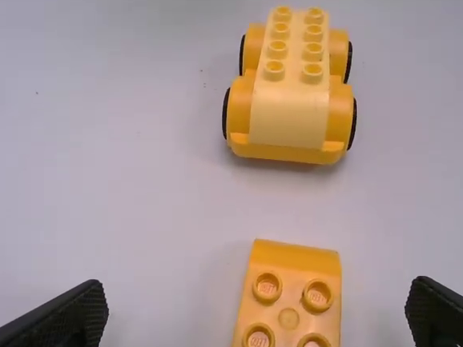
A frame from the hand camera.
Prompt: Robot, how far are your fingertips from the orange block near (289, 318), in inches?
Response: roughly 0.5 in

